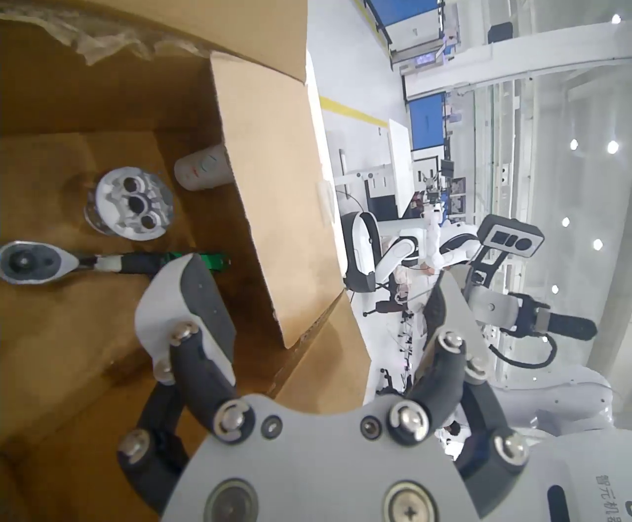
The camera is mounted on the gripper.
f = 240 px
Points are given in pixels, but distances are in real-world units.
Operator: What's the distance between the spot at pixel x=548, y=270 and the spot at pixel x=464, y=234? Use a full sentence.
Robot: The distance from the spot at pixel x=548, y=270 to the spot at pixel x=464, y=234 is 5.517 metres.
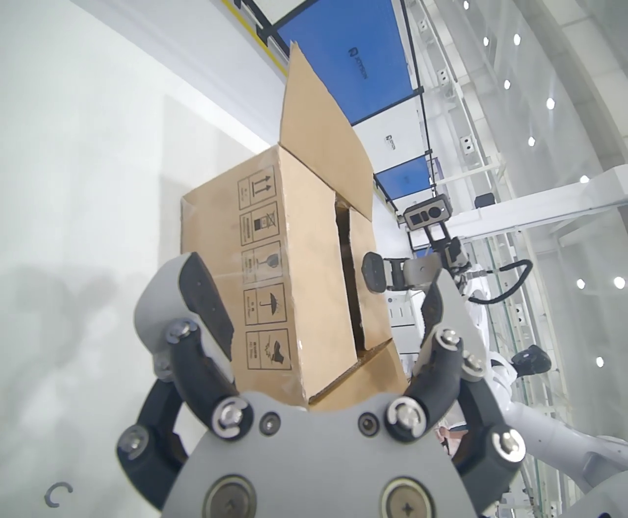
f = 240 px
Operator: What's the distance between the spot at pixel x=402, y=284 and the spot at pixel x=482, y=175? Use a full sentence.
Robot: The distance from the spot at pixel x=402, y=284 to the spot at pixel x=482, y=175 is 6.697 metres.
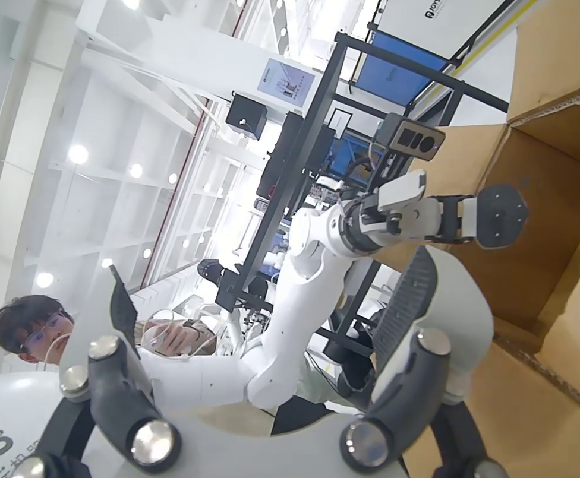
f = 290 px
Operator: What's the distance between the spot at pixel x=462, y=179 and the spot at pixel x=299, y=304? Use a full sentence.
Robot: The distance from the spot at pixel x=462, y=179 to the spot at pixel x=299, y=304 is 0.285 metres.
